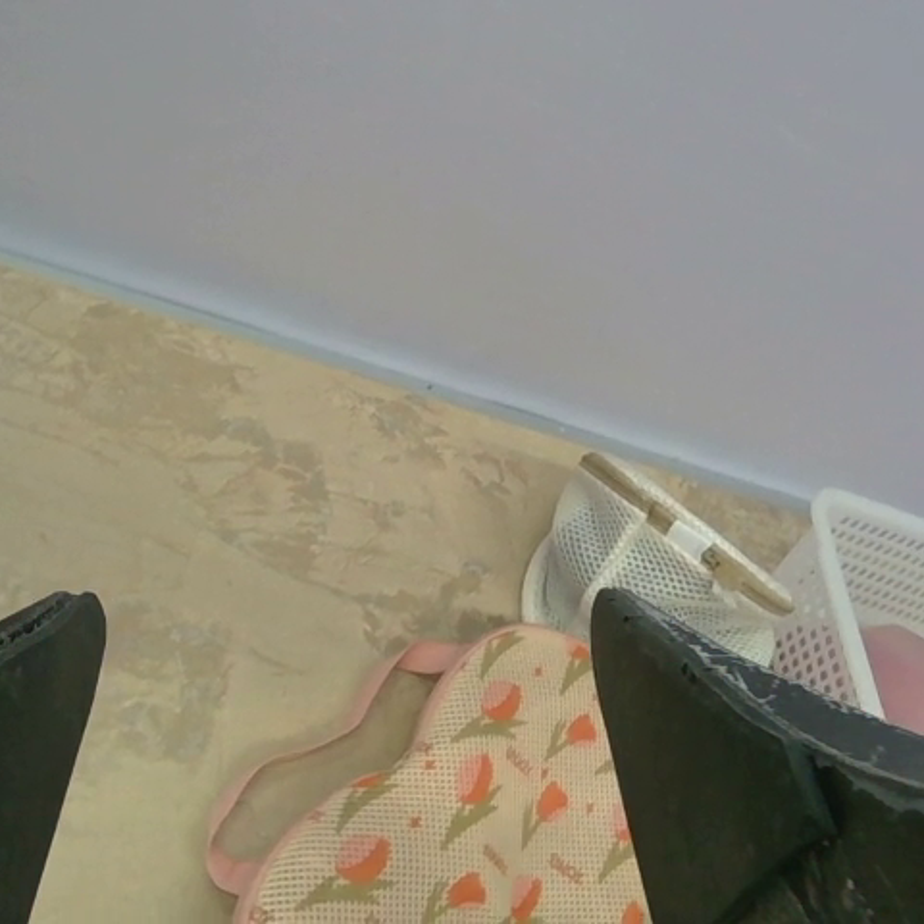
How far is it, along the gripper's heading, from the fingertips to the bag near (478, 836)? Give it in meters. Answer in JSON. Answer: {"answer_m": 0.06}
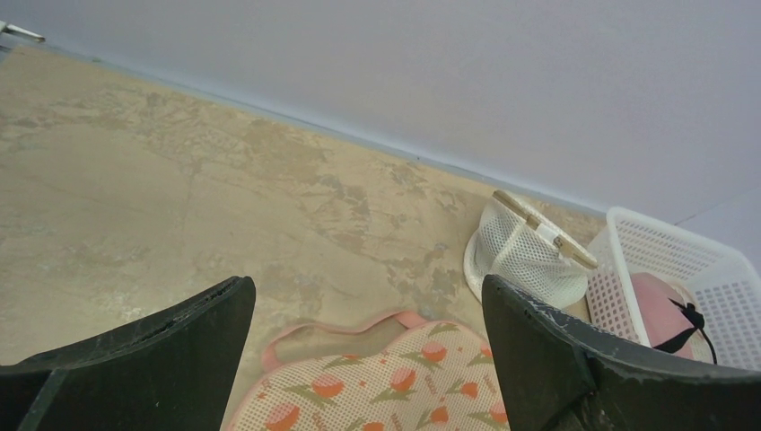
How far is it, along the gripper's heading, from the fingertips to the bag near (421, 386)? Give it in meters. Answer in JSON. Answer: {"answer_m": 0.05}
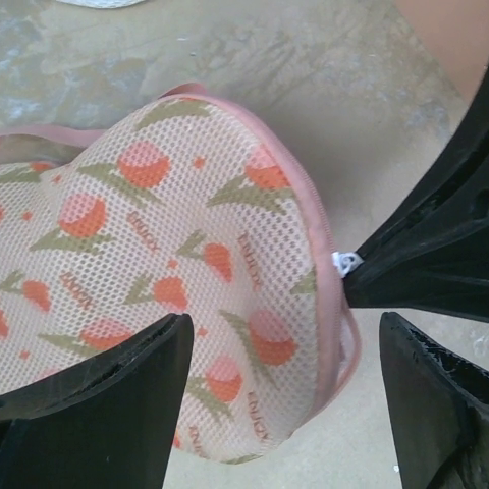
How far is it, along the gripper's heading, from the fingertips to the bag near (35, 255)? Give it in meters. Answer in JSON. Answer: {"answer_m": 0.07}
